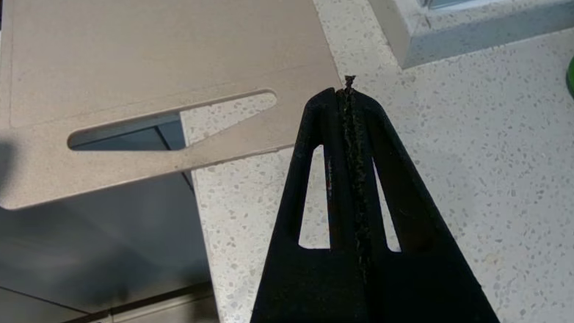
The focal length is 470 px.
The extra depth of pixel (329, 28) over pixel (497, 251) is 7.0 centimeters.
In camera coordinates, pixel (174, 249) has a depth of 75.3 centimeters.
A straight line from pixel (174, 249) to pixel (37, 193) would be 44.7 centimeters long.
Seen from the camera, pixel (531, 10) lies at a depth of 32.9 centimeters.
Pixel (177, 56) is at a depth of 36.0 centimeters.
